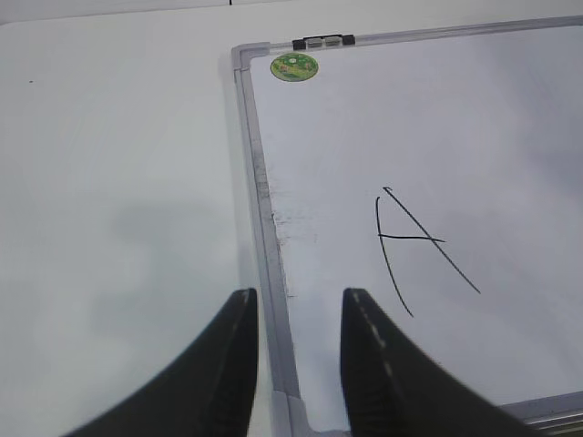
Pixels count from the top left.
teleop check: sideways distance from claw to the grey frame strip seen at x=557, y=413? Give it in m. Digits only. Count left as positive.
-0.162
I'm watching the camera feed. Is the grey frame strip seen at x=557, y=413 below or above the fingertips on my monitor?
below
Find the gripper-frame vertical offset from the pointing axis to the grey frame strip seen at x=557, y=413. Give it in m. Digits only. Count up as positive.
-0.147
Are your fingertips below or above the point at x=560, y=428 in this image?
above
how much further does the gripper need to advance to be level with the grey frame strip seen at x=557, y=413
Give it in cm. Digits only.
11.7
